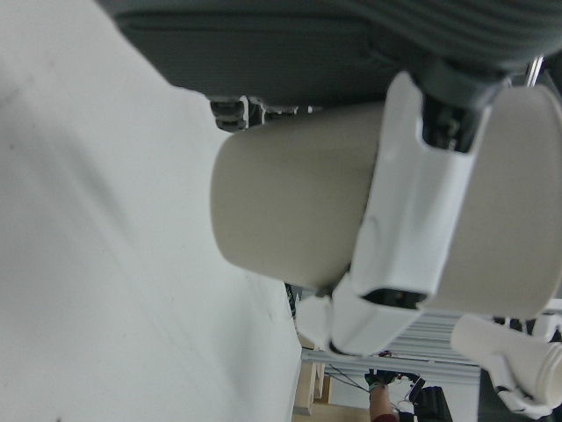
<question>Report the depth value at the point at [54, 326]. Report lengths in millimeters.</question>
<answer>approximately 268 mm</answer>
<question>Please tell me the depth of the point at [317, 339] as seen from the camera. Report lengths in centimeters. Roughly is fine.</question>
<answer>approximately 12 cm</answer>
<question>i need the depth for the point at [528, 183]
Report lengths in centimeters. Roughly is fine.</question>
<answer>approximately 9 cm</answer>
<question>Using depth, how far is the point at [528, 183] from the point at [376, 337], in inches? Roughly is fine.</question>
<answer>approximately 2 in</answer>
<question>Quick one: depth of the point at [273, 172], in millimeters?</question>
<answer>approximately 111 mm</answer>
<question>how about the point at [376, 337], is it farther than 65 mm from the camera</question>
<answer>yes</answer>
